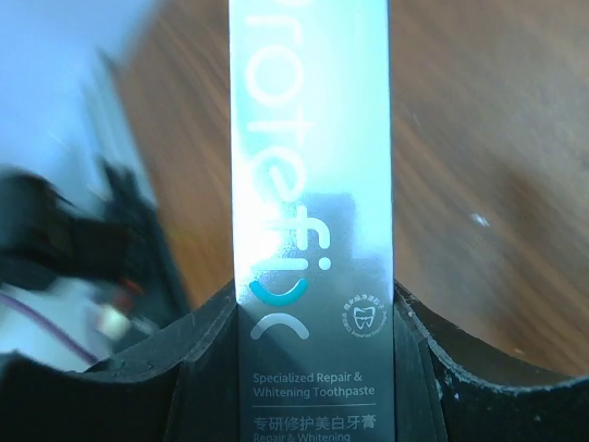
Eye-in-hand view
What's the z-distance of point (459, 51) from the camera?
9.4 inches
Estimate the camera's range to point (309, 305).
4.3 inches
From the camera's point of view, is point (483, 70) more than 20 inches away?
Nope
